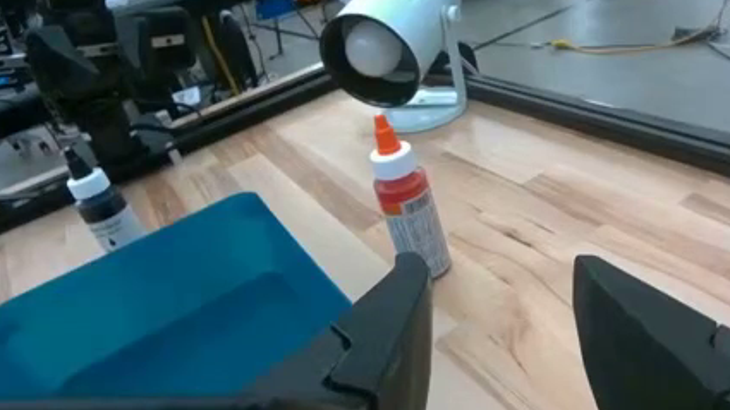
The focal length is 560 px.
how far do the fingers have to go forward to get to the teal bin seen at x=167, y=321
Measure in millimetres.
Close to 255 millimetres.

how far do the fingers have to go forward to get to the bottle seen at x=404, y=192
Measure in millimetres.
Close to 232 millimetres.

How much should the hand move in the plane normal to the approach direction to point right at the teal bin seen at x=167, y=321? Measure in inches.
It's 8.8 inches to the left and 7.4 inches down.

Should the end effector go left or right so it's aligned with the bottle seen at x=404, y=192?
It's left for the bottle seen at x=404, y=192.

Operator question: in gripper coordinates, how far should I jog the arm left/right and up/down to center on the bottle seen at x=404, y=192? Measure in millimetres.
Aligning the claw with the bottle seen at x=404, y=192 in gripper coordinates takes 40 millimetres to the left and 76 millimetres down.

